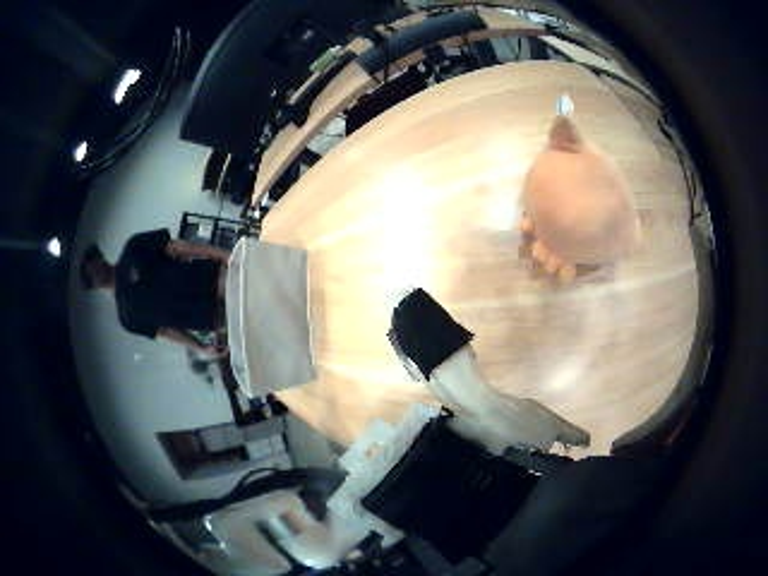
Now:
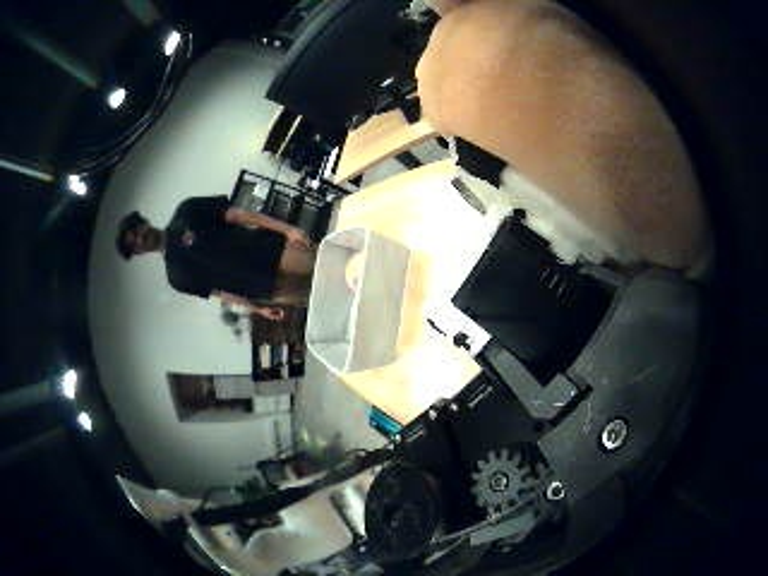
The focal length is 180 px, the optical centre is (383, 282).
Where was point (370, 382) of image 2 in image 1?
[307, 401]
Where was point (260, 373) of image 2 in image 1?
[243, 417]
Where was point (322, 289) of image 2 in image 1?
[238, 312]
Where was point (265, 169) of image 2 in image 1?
[207, 207]
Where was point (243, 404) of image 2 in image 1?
[238, 452]
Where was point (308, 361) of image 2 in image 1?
hidden
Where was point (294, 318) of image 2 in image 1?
hidden
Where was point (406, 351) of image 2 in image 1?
[323, 362]
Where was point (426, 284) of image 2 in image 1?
[324, 282]
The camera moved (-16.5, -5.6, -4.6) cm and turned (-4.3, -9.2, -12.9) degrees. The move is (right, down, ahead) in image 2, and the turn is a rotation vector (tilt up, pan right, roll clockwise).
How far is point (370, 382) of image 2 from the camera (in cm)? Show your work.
Same point in image 1: (307, 401)
Lens distortion: too large to triangulate
Estimated depth ≈ 52.0 cm
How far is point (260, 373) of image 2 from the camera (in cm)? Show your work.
Same point in image 1: (243, 417)
Lens distortion: too large to triangulate
Estimated depth ≈ 211.7 cm
